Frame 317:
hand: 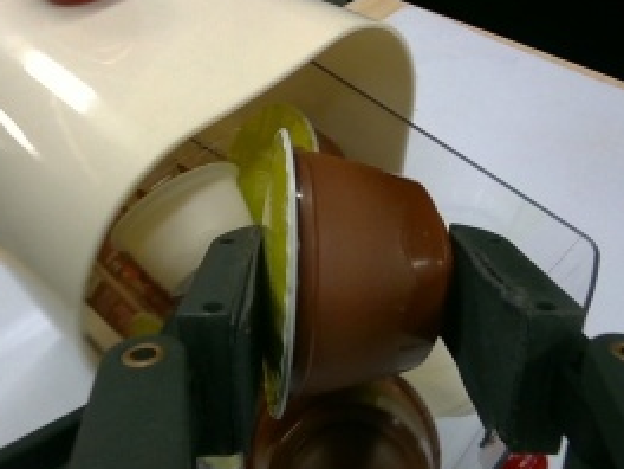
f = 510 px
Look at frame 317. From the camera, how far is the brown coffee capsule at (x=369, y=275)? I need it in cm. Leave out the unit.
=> 8.6
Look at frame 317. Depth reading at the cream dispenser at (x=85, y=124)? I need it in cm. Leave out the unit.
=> 11.0
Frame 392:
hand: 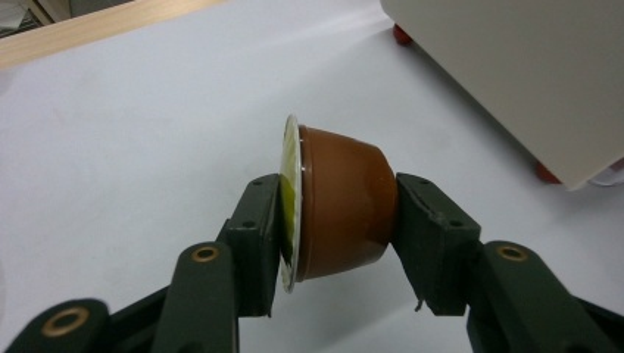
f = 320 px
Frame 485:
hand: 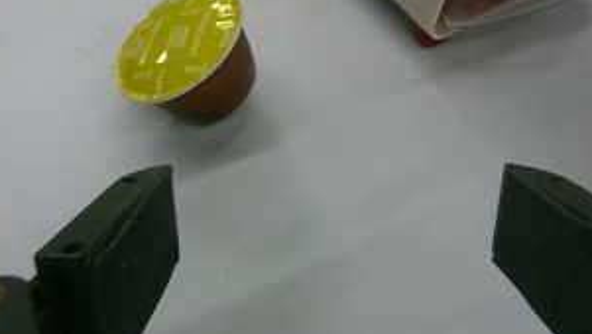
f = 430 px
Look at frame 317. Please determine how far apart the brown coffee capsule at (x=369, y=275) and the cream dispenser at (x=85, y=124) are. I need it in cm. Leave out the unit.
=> 7.0
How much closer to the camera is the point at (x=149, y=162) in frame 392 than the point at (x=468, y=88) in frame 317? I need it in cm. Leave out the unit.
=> 28.4
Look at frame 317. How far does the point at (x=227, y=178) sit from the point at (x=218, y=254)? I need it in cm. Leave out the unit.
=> 9.6
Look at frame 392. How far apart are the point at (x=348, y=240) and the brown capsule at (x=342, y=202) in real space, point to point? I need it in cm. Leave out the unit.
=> 1.1
